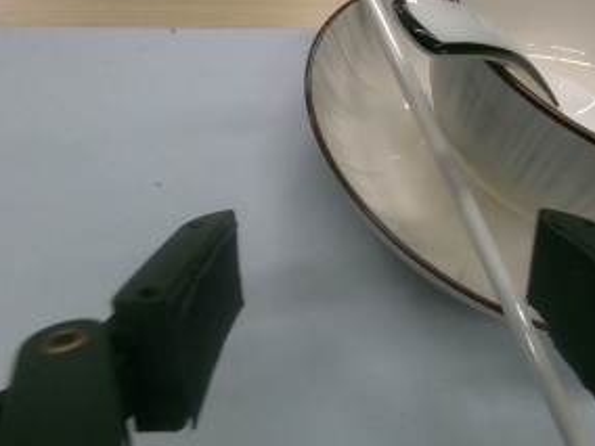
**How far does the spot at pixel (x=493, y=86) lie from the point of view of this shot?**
Around 11 cm

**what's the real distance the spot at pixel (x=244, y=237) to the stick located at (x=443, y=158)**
Around 7 cm

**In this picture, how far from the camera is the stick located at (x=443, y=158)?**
Around 14 cm

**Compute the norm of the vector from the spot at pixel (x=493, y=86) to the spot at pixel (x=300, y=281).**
Around 8 cm

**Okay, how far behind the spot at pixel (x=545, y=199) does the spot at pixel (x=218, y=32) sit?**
Around 10 cm

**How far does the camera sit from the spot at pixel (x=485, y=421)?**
Around 13 cm

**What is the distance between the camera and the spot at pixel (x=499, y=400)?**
Around 13 cm

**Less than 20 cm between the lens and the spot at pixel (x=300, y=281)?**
Yes

